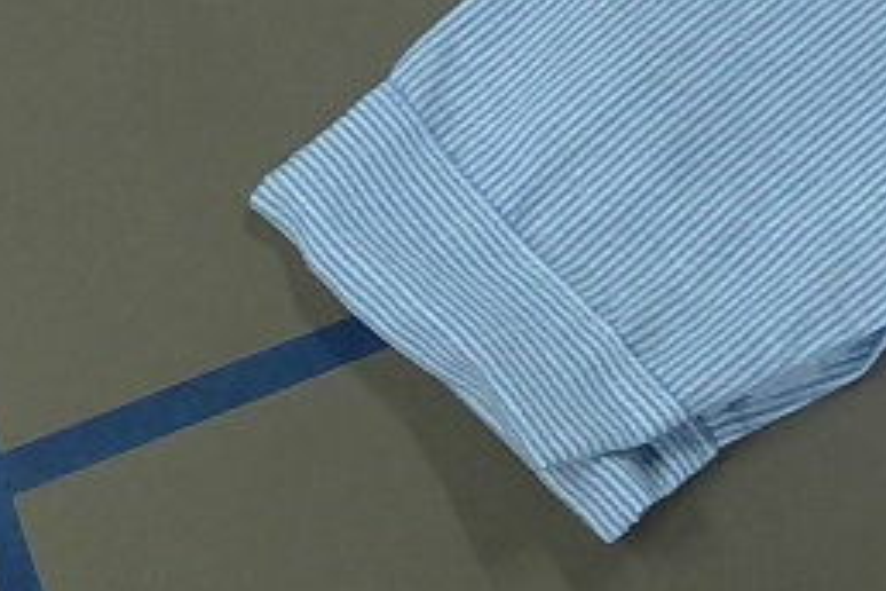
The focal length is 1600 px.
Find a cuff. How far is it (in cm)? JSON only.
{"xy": [379, 211], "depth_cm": 36.5}
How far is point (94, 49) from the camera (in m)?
0.382
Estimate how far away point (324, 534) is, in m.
0.353
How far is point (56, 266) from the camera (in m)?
0.368
